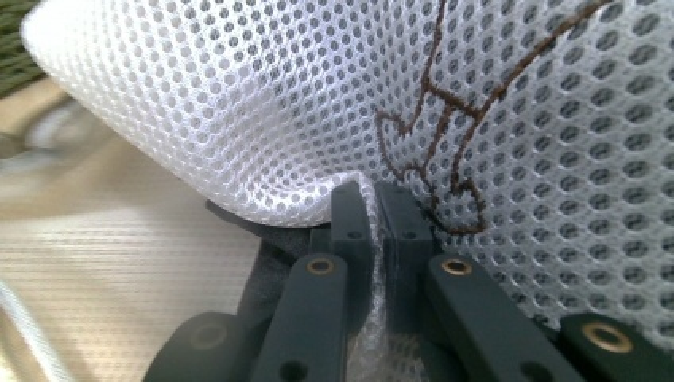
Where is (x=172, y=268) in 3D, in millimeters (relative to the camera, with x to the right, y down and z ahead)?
(-69, 33, 145)

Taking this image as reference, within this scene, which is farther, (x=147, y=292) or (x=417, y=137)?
(x=147, y=292)

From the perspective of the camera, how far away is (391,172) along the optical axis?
11.8cm

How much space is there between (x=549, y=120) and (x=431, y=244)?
1.35 inches

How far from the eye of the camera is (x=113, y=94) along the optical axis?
12.6cm

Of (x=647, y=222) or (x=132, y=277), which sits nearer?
(x=647, y=222)

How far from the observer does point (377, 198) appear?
0.345 ft

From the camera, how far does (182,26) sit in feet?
0.400

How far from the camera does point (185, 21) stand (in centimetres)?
12.2

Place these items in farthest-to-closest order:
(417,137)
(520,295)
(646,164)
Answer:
(417,137)
(520,295)
(646,164)

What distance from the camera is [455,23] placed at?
9.6cm

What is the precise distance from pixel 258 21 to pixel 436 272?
11.0 centimetres

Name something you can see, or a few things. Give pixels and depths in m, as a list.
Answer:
- brown stitched motif (444, 120): 0.106 m

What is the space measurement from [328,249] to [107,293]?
0.113m

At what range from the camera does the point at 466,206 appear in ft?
0.303

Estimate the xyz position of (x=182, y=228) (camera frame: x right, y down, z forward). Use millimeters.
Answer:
(-69, 17, 155)

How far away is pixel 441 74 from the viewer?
4.08 inches

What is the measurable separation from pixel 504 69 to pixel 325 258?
0.065m
